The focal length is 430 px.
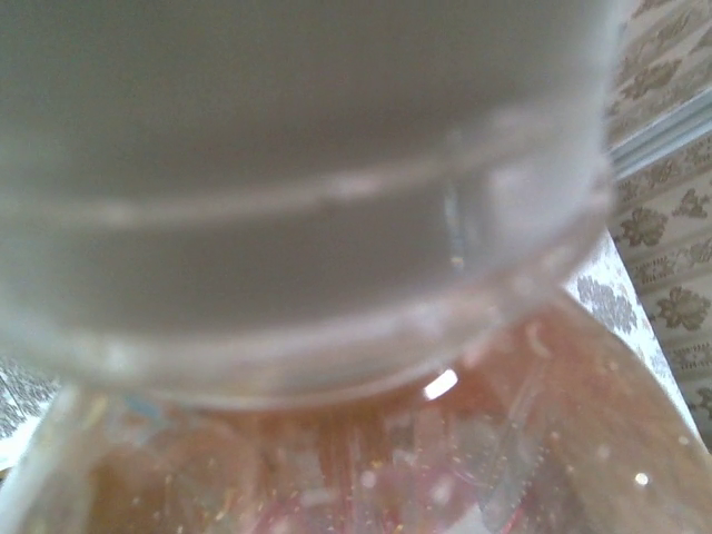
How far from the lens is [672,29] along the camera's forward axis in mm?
470

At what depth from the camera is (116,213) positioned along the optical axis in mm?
163

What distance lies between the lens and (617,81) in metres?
0.54

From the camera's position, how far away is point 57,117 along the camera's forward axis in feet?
0.50

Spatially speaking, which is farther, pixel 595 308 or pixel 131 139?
pixel 595 308

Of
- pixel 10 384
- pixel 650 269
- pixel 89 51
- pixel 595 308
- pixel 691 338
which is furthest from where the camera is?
pixel 650 269

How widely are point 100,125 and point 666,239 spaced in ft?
2.55

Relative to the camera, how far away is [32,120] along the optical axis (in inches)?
5.90

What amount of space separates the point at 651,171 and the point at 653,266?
0.15m

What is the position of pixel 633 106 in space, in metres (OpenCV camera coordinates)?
(0.385, -0.227, 0.603)

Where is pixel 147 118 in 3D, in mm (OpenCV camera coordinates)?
(-79, -55, 159)

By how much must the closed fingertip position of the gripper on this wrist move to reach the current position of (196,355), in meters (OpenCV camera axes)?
(-0.066, 0.000, 0.077)

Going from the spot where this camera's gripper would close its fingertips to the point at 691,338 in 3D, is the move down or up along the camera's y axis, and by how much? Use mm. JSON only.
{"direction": "down", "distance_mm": 73}

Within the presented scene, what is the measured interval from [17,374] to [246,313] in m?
0.16

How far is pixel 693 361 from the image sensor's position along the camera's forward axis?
64.7cm

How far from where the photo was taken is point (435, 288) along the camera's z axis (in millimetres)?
193

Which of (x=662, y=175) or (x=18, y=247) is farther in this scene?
(x=662, y=175)

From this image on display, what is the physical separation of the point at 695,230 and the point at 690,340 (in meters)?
0.17

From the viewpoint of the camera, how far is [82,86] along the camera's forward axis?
0.492 ft

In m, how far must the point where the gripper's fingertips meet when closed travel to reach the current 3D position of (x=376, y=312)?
0.09

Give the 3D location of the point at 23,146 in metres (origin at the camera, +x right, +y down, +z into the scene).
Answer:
(-0.119, -0.043, 0.152)

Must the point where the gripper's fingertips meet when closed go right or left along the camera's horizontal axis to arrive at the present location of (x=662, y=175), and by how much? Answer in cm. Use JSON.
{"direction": "right", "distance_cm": 48.0}

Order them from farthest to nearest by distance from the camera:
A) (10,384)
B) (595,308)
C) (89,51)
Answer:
1. (595,308)
2. (10,384)
3. (89,51)

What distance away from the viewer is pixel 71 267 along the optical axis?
16.0 centimetres

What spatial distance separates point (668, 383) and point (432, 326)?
58.1 cm

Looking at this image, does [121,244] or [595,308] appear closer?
[121,244]
